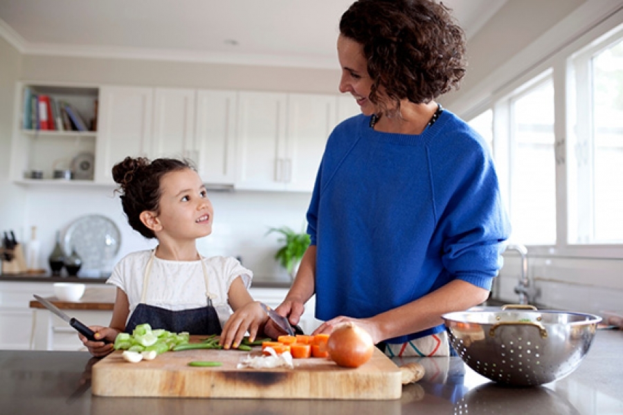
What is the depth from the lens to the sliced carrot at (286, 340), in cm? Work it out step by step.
Edge pixels: (277, 339), (296, 339)
Real size across the line of sight ≈ 3.5 cm
Size in pixels = 296 - 277 = 19 px
Focal length ≈ 570 px
Distance = focal length * real size / size in pixels = 570 * 3.5 / 19 = 105.0 cm
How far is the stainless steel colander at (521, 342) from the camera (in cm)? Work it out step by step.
Edge pixels: (442, 317), (598, 325)
Real size across the line of sight ≈ 24.3 cm
Size in pixels = sqrt((598 - 442)^2 + (325 - 317)^2) = 156 px
Distance = focal length * real size / size in pixels = 570 * 24.3 / 156 = 88.8 cm
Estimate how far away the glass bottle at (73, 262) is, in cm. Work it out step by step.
Edge pixels: (77, 253), (67, 275)
Real size across the line of sight ≈ 17.7 cm
Size in pixels = sqrt((77 - 67)^2 + (275 - 253)^2) = 24 px
Distance = focal length * real size / size in pixels = 570 * 17.7 / 24 = 420.4 cm
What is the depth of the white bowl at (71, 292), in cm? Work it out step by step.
Edge pixels: (53, 287), (85, 290)
Real size across the line of sight ≈ 14.9 cm
Size in pixels = sqrt((85 - 53)^2 + (290 - 287)^2) = 32 px
Distance = focal length * real size / size in pixels = 570 * 14.9 / 32 = 265.4 cm
